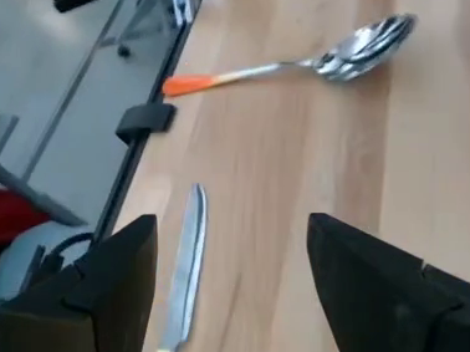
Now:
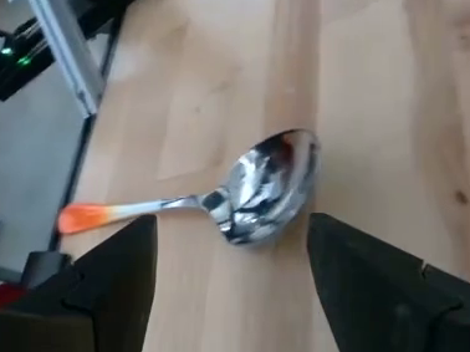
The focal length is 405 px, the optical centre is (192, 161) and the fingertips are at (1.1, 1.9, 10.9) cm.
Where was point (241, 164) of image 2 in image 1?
[352, 35]
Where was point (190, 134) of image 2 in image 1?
[293, 33]
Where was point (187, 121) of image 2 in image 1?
[289, 25]
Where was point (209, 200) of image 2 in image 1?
[318, 60]
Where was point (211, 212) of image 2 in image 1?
[319, 67]
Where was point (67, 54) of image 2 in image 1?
out of view
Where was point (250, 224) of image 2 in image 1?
[348, 70]
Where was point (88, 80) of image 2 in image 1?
out of view
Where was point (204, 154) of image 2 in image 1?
[307, 42]
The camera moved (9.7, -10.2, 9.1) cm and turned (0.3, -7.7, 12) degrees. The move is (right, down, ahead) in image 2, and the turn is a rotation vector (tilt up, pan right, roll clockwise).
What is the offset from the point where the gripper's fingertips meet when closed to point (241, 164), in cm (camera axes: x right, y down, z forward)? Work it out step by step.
Same point in image 1: (352, 35)
Lens distortion: small
Corrected for the turn = (352, 35) rotated by (-0.3, 7.7, -12) degrees = (386, -8)
Shift in y = -8 - 164 = -172 px
Pixels from centre = -8 - 161 = -169 px
Depth = (focal length * move down - pixels from centre * move ahead) / shift = (405 * (-10.2) - (-169) * 9.1) / (-172) = (-4131 - (-1537.9)) / (-172) = -2593.1 / (-172) = 15.1 cm
Right of the camera = (x - centre x) * depth / focal length = (241 - 192) * 15.1 / 405 = 1.8 cm
Down from the camera = (y - centre y) * depth / focal length = (164 - 161) * 15.1 / 405 = 0.1 cm
From the fingertips = (right, down, depth) - fingertips = (1.8, 0.1, 15.1) - (1.1, 1.9, 10.9) = (0.7, -1.8, 4.2) cm
Between the fingers? no
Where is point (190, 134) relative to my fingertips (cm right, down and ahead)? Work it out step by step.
Same point in image 1: (293, 33)
Lens distortion: small
Corrected for the turn = (293, 33) rotated by (-0.3, 7.7, -12) degrees = (322, 6)
Shift in x = 322 - 190 = 132 px
Pixels from centre = 322 - 192 = 130 px
Depth = (focal length * move right - pixels from centre * move ahead) / shift = (405 * 9.7 - 130 * 9.1) / 132 = (3928.5 - 1183) / 132 = 2745.5 / 132 = 20.8 cm
Right of the camera = (x - centre x) * depth / focal length = (190 - 192) * 20.8 / 405 = -0.1 cm
Down from the camera = (y - centre y) * depth / focal length = (134 - 161) * 20.8 / 405 = -1.4 cm
From the fingertips = (right, down, depth) - fingertips = (-0.1, -1.4, 20.8) - (1.1, 1.9, 10.9) = (-1.2, -3.3, 9.9) cm
Between the fingers? no
